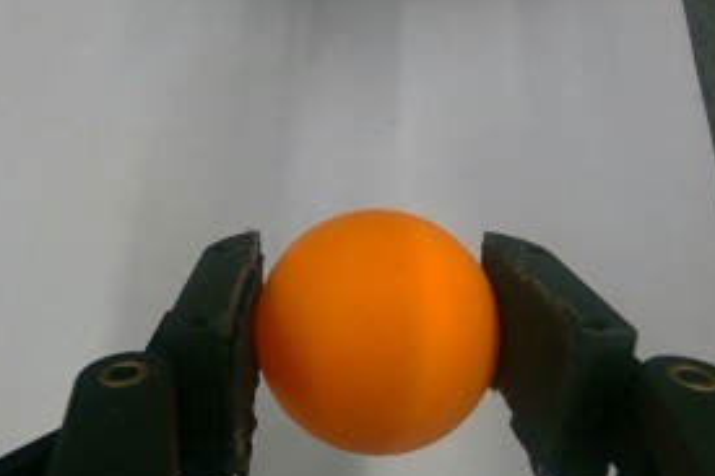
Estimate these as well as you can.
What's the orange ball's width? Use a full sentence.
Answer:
For the orange ball, the width is 3.7 cm.
